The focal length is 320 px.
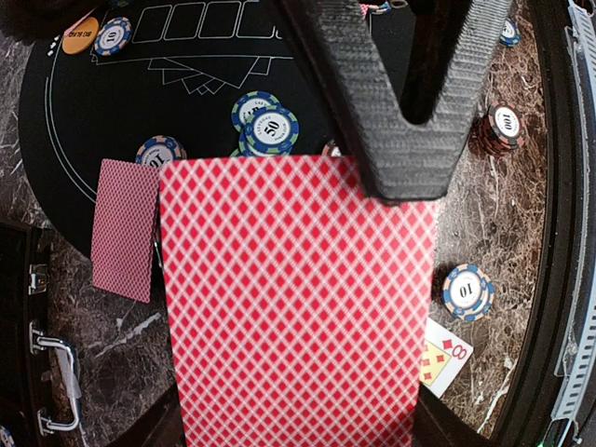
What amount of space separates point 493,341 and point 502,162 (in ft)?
0.512

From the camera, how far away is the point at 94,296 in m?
0.238

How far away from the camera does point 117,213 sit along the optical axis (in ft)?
0.753

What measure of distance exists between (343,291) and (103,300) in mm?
244

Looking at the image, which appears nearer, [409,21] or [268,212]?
[268,212]

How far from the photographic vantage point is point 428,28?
6.5 centimetres

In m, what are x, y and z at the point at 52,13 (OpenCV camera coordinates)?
(-0.070, -0.062, 0.061)

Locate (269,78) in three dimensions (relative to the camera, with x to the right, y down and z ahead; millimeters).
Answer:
(-16, -119, 241)

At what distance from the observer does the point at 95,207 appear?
0.233 m

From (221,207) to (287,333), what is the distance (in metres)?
0.033

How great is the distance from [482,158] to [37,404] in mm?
469

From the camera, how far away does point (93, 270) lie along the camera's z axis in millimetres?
236

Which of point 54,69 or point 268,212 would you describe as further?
point 54,69

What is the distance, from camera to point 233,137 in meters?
0.239

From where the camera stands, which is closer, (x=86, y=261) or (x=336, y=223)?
(x=336, y=223)

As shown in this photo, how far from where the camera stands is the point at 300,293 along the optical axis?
7.1cm

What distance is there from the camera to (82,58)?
0.249 m

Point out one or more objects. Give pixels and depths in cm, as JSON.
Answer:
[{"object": "orange button", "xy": [81, 34], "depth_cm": 24.8}]
